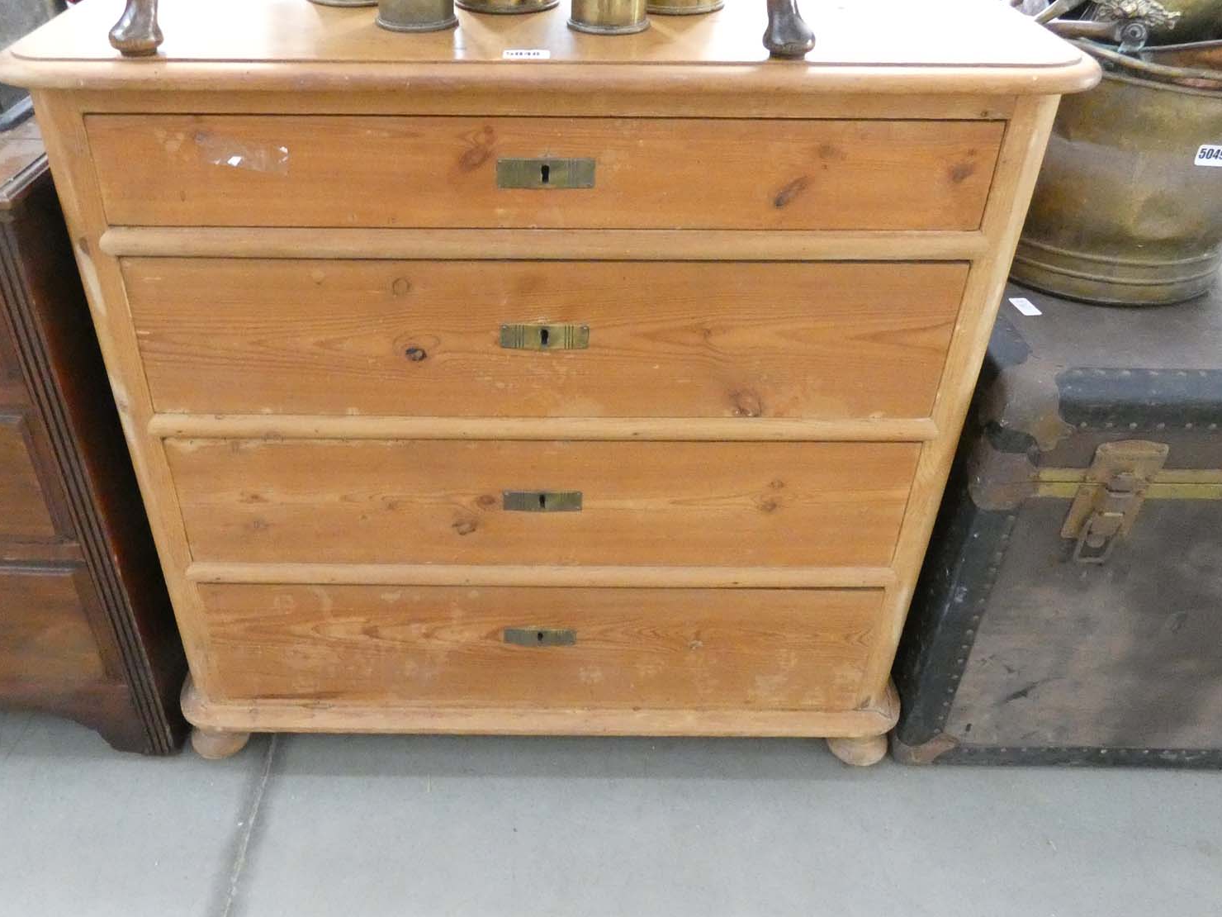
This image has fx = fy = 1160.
Along the viewing direction, how far away is the brass bucket located at 1145,184?
=> 47.0 in.
Tell me the distance from the camera to the trunk latch.
=> 46.6 in.
Guess how far pixel 797,369 is from the lens.
=> 44.1 in.
From the camera, how far is the wooden chest top?
=> 38.8 in.
